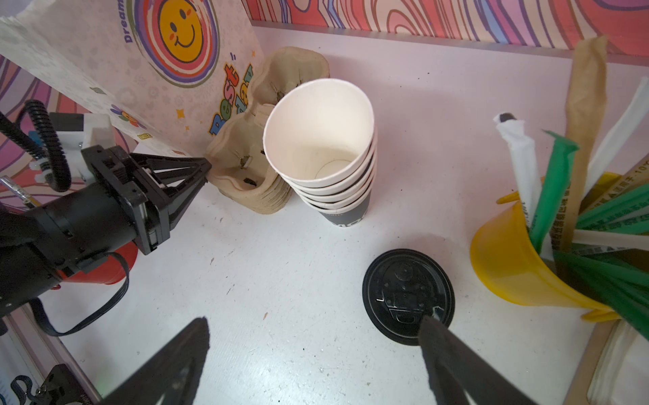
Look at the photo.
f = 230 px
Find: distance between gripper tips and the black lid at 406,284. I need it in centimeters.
19.9 centimeters.
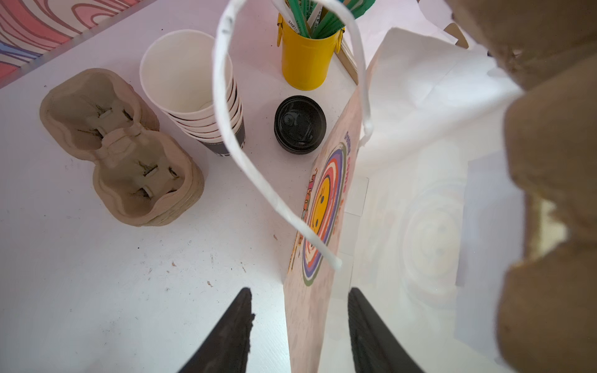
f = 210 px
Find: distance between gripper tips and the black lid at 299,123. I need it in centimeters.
31.0 centimeters.
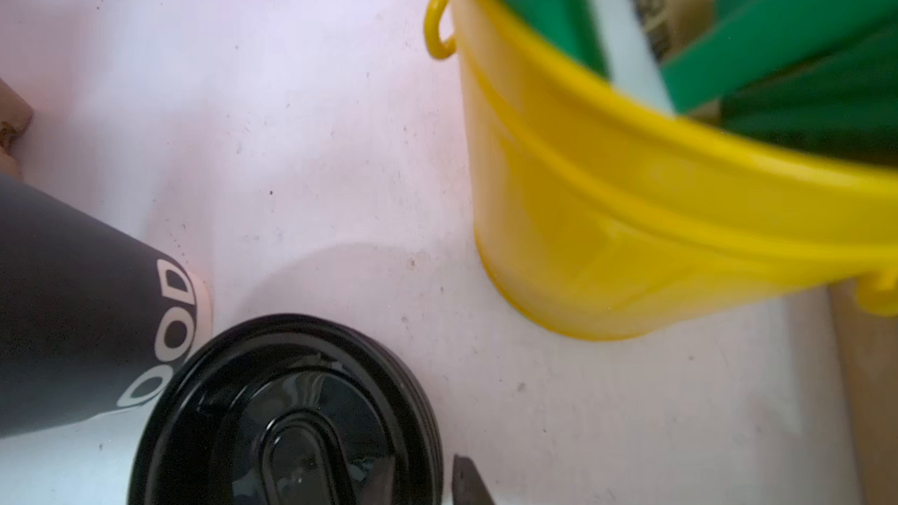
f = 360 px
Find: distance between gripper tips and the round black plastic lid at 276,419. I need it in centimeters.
5.8 centimeters.
